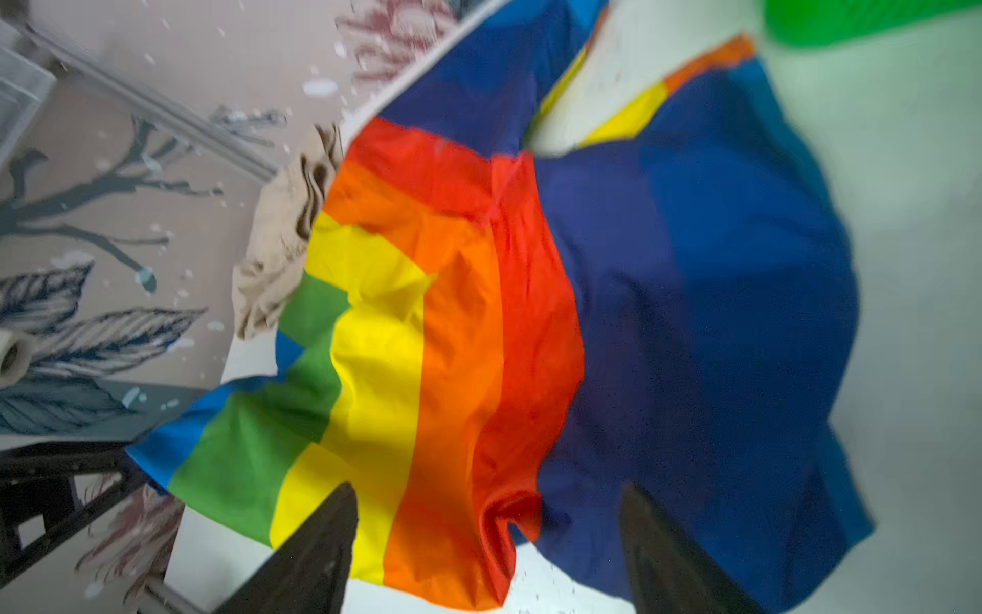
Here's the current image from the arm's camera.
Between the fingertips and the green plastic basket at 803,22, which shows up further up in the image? The green plastic basket at 803,22 is further up in the image.
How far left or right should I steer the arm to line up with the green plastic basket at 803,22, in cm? 19.3 cm right to line up with the green plastic basket at 803,22.
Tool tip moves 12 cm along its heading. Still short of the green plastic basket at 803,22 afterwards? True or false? true
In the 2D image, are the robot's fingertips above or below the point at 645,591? The robot's fingertips appear above the point at 645,591 in the 2D image.
